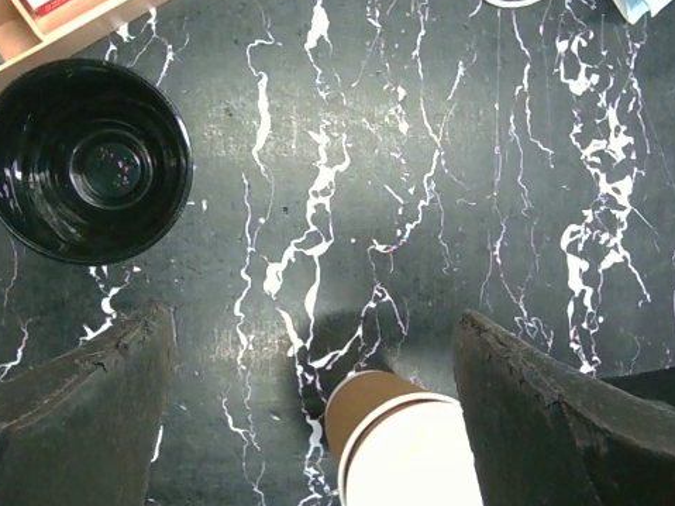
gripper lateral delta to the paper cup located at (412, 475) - Right: 49 millimetres
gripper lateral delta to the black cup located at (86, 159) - Left: 131 millimetres
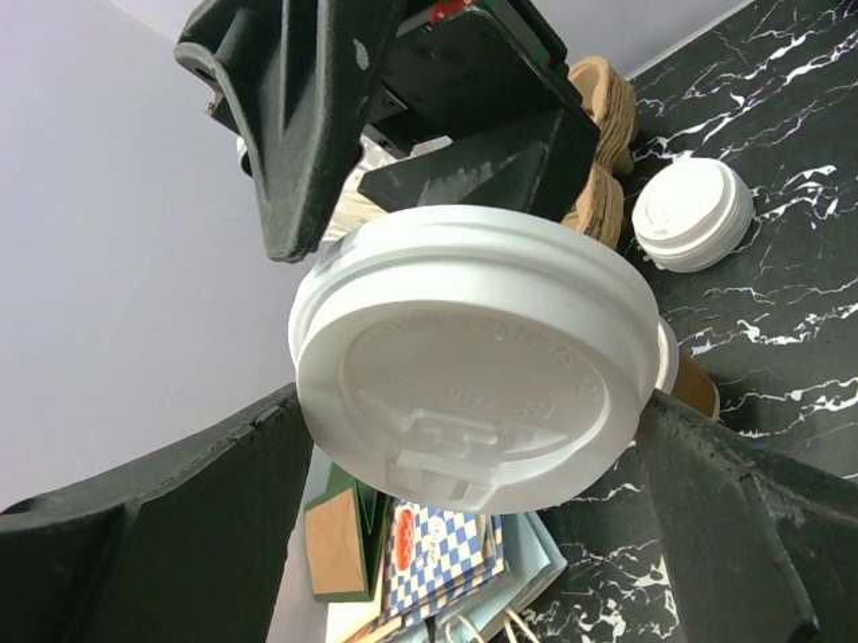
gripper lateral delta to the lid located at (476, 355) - Right: 1 millimetre
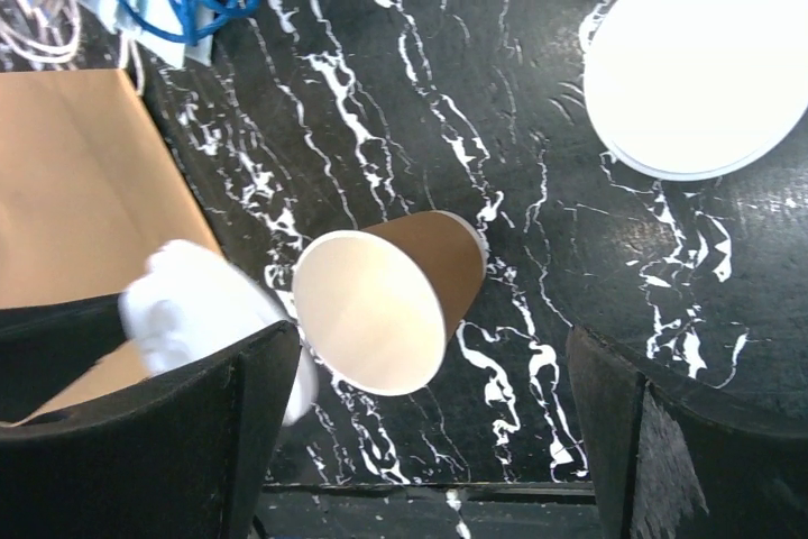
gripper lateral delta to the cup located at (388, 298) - Left: 22 millimetres
